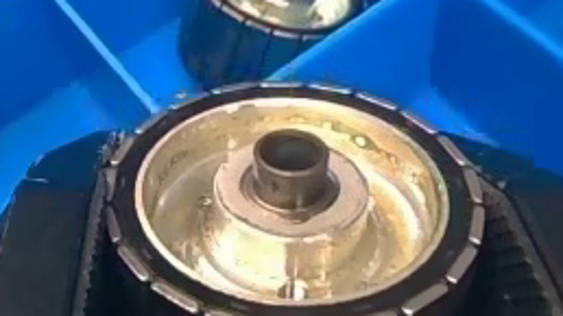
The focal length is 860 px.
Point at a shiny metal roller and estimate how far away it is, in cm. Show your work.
Location: (295, 225)
Edges: (118, 281), (465, 281)
Size in pixels = 465 - 118 = 347 px
Physical size ~ 2.9 cm
Depth = focal length * physical size / size in pixels = 860 * 2.9 / 347 = 7.2 cm
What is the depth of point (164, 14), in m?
0.18
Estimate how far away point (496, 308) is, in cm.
7.3
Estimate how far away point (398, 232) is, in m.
0.08
